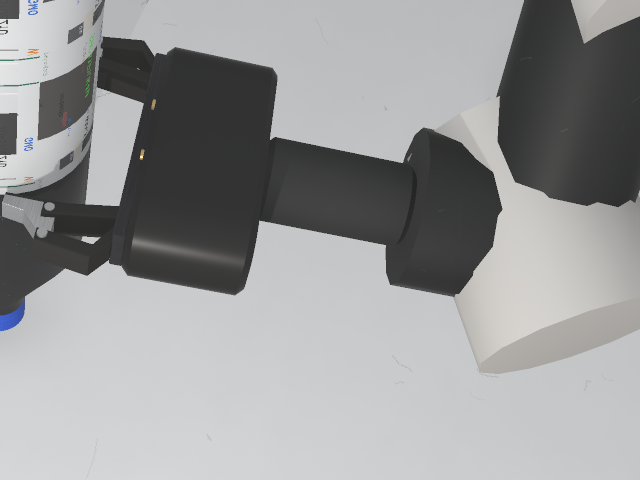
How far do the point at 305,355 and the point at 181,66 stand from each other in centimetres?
20.7

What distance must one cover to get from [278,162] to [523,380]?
241 mm

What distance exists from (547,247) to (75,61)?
22.6 centimetres

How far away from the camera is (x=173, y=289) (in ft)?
2.234

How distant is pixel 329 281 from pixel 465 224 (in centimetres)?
18.4

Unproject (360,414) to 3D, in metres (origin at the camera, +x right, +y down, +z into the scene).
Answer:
(0.024, 0.104, 0.662)

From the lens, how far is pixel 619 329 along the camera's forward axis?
0.564 m

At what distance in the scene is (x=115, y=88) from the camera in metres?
0.568

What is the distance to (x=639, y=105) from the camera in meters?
0.501

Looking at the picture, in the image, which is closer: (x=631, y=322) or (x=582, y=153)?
(x=582, y=153)

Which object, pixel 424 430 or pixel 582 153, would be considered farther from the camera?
pixel 424 430

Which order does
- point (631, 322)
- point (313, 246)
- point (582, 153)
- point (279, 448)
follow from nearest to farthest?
point (582, 153) < point (631, 322) < point (279, 448) < point (313, 246)

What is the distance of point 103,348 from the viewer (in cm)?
66.4

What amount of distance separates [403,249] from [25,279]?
0.191 m

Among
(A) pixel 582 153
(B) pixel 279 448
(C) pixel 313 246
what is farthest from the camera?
(C) pixel 313 246

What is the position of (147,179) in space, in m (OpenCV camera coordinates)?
(-0.078, -0.027, 0.499)

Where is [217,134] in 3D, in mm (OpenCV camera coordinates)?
(-49, -50, 526)

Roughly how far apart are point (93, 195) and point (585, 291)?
0.333m

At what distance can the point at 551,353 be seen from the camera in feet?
1.870

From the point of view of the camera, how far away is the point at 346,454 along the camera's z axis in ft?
2.141

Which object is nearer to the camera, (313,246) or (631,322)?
(631,322)

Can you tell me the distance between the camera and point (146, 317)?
2.208 feet

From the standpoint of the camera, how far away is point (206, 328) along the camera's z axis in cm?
67.4
